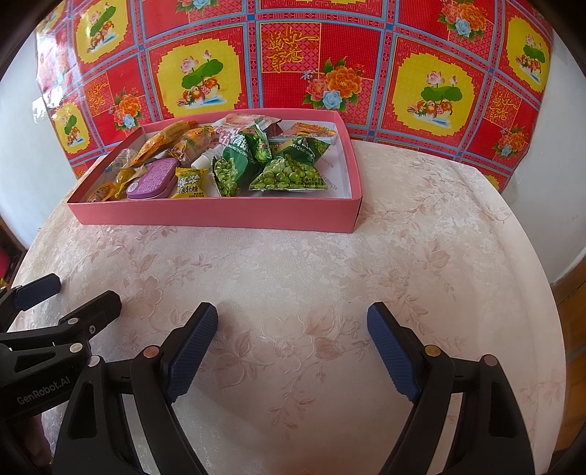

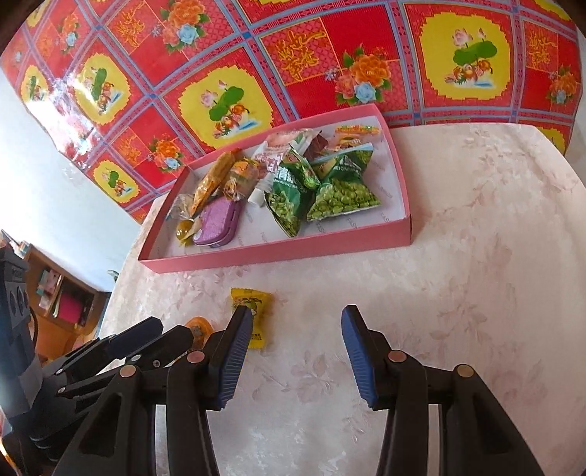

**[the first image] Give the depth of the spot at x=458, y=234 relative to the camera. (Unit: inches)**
6.2 inches

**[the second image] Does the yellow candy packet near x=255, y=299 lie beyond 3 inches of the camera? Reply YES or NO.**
YES

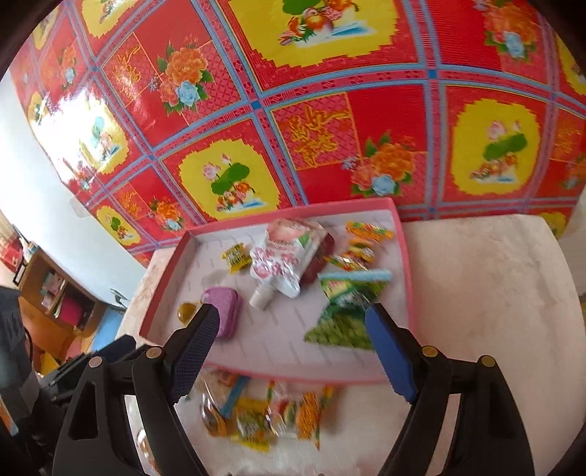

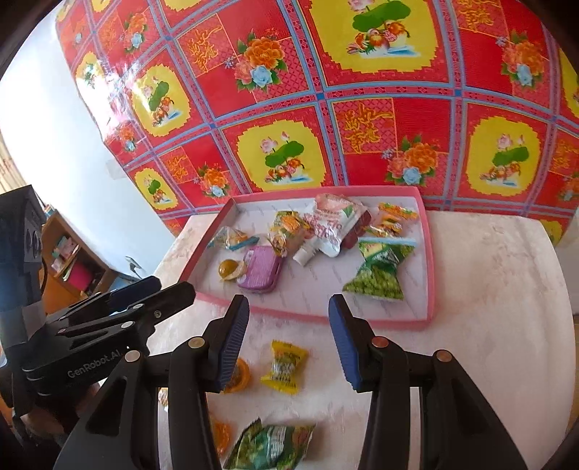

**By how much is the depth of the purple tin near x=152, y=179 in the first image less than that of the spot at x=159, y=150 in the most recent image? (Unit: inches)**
5.3 inches

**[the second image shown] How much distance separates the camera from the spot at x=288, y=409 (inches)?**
4.8 inches

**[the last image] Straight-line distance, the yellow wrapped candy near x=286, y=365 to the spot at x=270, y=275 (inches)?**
3.9 inches

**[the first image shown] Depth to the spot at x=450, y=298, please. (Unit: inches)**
4.8 inches

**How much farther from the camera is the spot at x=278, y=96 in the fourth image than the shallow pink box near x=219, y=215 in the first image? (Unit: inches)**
2.3 inches

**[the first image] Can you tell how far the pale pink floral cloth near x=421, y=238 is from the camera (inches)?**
6.1 inches

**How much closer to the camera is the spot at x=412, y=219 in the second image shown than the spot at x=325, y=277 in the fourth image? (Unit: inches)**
2.7 inches

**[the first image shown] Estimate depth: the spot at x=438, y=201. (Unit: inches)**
7.1 inches

